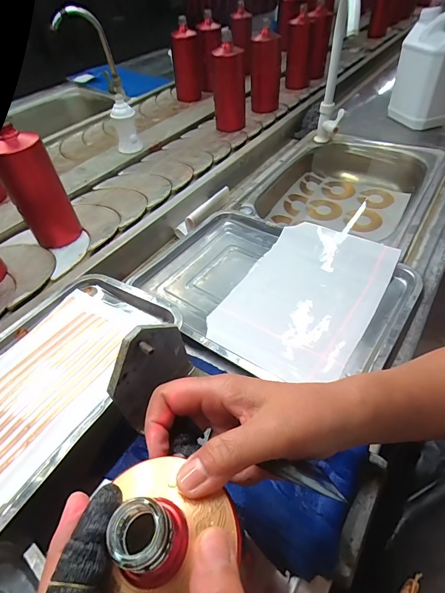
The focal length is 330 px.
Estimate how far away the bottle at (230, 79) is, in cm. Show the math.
Endpoints: (226, 26), (229, 132)
Actual span ≈ 28.1 cm
Apparent span = sqrt((229 - 226)^2 + (132 - 26)^2) = 106 px
Distance = focal length * actual span / apparent span = 330 * 28.1 / 106 = 87.5 cm
